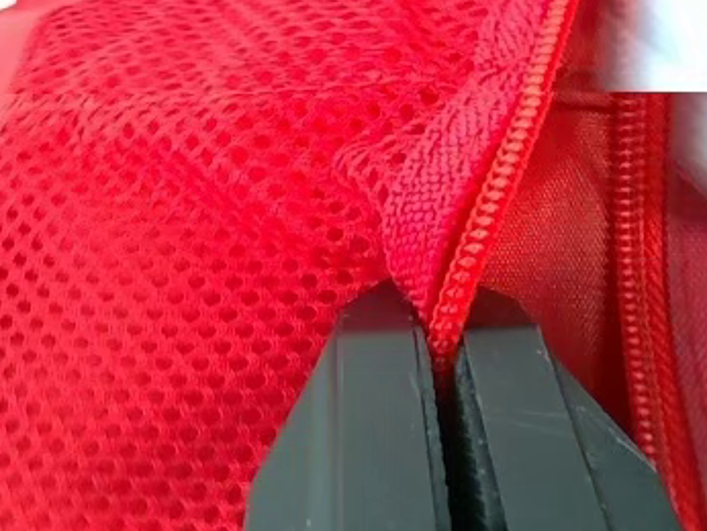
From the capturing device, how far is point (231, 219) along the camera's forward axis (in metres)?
0.11

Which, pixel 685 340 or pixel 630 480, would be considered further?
pixel 685 340

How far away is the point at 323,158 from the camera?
0.11m

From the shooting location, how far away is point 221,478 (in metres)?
0.10

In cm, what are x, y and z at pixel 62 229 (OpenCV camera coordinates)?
(-4.4, -0.5, 12.0)

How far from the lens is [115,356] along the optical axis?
4.32 inches

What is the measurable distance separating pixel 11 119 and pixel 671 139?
0.10 m

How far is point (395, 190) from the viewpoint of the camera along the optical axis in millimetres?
98

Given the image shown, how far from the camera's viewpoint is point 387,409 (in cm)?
6.7

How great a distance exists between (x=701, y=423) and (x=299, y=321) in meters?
0.05

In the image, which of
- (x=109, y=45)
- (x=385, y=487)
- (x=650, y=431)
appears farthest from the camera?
(x=109, y=45)

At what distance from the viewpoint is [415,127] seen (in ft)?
0.34

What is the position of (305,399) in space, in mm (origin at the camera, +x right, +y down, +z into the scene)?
(-4, 11, 70)

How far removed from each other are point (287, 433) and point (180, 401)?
4.2 cm

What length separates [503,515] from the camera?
61 millimetres

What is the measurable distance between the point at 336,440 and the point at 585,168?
0.06 m

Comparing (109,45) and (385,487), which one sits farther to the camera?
(109,45)

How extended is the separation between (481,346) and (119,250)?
62mm

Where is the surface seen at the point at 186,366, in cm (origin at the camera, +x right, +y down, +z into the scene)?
(-2.2, 1.3, 10.6)

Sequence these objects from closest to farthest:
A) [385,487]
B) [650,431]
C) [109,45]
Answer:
[385,487] → [650,431] → [109,45]

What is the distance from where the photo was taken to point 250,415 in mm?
104
